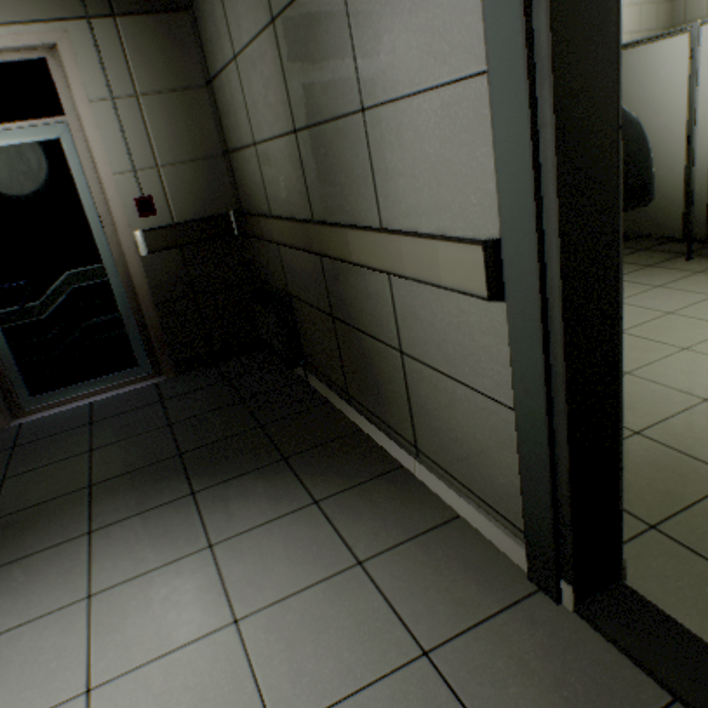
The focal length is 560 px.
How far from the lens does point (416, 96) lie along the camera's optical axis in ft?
5.79

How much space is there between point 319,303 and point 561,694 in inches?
91.6

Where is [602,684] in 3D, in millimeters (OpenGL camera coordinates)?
(700, -930, -1519)

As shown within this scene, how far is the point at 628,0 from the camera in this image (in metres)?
5.60

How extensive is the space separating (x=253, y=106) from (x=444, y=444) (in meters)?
2.33

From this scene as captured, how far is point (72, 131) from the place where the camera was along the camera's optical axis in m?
4.10

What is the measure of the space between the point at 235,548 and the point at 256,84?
97.3 inches

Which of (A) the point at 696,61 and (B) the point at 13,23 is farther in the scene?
(A) the point at 696,61

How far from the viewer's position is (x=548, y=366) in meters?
1.52

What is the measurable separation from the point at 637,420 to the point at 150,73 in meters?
3.96

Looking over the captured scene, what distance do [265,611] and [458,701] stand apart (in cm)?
78

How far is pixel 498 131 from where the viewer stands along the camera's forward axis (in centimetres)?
141

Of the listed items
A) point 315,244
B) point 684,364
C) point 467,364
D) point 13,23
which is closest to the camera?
point 467,364

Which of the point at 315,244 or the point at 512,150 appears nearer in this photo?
the point at 512,150

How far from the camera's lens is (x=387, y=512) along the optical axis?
95.9 inches

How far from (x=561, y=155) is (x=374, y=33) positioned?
3.08 feet

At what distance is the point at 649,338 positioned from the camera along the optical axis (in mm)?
3672

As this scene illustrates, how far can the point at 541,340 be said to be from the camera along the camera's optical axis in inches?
58.5

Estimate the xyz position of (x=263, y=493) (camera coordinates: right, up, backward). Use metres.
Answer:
(-0.44, -0.70, -2.76)

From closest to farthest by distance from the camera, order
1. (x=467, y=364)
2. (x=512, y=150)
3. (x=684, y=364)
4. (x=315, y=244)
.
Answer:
(x=512, y=150) → (x=467, y=364) → (x=315, y=244) → (x=684, y=364)

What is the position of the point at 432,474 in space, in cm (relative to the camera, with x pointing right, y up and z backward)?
(35, -54, -247)

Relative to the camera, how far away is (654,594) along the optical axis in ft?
5.80

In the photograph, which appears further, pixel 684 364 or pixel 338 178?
pixel 684 364
